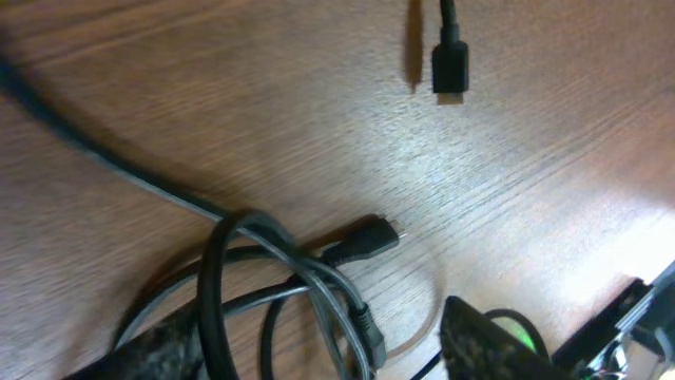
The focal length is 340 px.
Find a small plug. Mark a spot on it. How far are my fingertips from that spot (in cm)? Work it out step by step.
Where the fingertips would meet: pixel (334, 311), depth ≈ 9.5 cm
Small plug: pixel (450, 52), depth ≈ 14.4 cm
Ahead = object depth − fingertip depth = 14.4 − 9.5 = 4.9 cm
Right of the fingertips ≈ 4.8 cm
Down from the fingertips ≈ -9.2 cm
Distance = √(ahead² + right² + down²) = √(4.9² + 4.8² + (-9.2)²) = 11.5 cm
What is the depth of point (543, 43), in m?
0.194
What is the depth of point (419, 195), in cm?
19.0
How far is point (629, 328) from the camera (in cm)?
47.4
